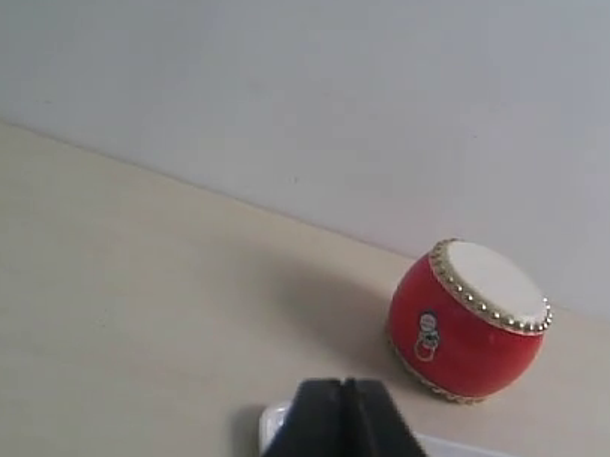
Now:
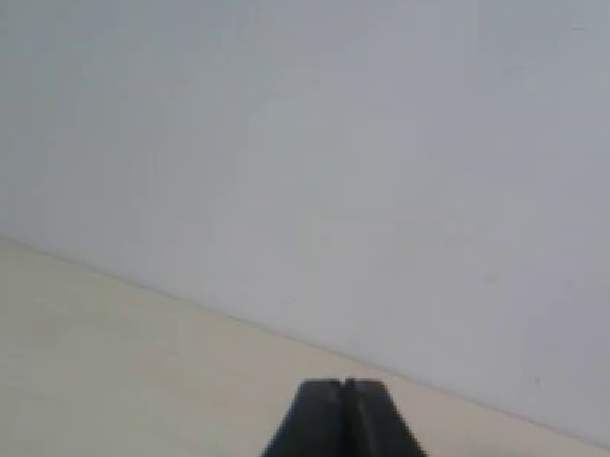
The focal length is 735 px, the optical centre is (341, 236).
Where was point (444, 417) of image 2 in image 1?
[207, 215]
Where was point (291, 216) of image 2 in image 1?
[44, 13]
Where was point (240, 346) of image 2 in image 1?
out of view
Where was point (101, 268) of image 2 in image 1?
out of view
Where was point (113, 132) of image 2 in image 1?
out of view
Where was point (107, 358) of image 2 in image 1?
out of view
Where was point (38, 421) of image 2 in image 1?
out of view
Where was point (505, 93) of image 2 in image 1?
out of view
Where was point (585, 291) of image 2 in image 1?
[340, 104]
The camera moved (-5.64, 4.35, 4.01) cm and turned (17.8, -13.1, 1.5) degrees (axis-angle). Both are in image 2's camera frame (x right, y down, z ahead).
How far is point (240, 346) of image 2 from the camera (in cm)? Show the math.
Same point in image 1: out of view, so can't triangulate
Depth by eye ≈ 66.8 cm
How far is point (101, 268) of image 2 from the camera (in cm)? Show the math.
Same point in image 1: out of view, so can't triangulate
Depth by eye ≈ 70.8 cm
